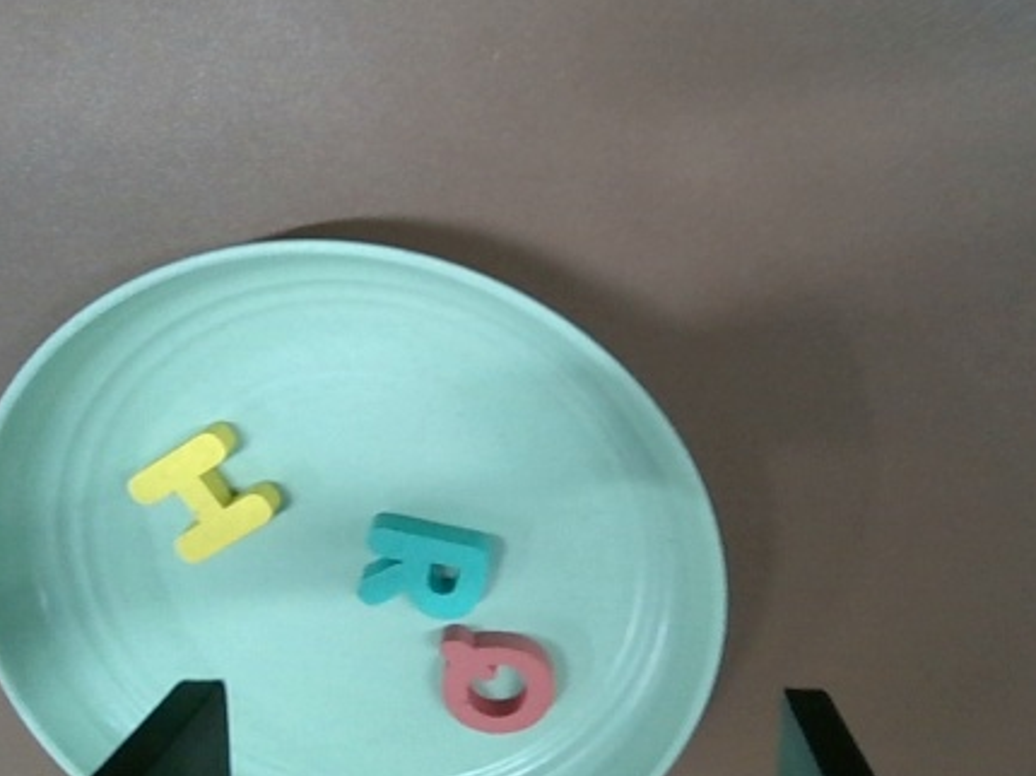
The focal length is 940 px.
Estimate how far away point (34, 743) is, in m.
0.295
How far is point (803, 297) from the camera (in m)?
0.243
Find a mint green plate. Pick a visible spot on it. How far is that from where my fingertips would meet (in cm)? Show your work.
Where the fingertips would meet: at (505, 734), depth ≈ 16.4 cm
Mint green plate: at (389, 381), depth ≈ 24.7 cm
Ahead = object depth - fingertip depth = 24.7 - 16.4 = 8.3 cm
Right of the fingertips ≈ -3.6 cm
Down from the fingertips ≈ -6.2 cm
Total distance = √(ahead² + right² + down²) = √(8.3² + (-3.6)² + (-6.2)²) = 11.0 cm
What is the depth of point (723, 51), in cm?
22.3
